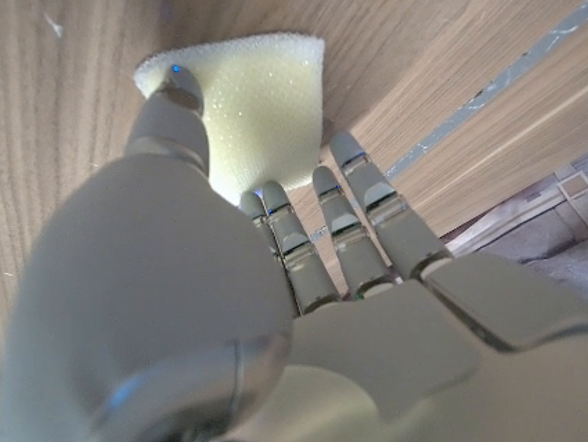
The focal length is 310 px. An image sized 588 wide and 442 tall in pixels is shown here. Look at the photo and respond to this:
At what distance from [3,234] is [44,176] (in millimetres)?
59

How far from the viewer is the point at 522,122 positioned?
10.03 inches

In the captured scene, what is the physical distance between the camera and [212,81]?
0.128 meters

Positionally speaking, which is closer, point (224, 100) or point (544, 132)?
point (224, 100)

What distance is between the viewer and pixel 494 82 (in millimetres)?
200

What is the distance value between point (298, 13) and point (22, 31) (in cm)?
9.5

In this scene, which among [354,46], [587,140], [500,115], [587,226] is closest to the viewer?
[354,46]

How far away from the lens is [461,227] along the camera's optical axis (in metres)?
0.483

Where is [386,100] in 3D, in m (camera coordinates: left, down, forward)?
(-0.055, -0.065, 0.184)

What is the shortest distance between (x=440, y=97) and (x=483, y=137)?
0.089 metres

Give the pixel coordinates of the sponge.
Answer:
(260, 96)

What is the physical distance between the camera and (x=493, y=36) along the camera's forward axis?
16.7 cm

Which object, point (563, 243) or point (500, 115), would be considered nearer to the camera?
point (500, 115)

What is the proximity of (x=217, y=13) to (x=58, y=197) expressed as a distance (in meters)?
0.128

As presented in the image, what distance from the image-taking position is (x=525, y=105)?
234 millimetres

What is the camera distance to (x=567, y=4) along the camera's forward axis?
163 mm

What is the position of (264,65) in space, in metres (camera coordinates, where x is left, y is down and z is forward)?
(0.012, -0.058, 0.130)

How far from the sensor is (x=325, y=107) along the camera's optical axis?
17.4cm
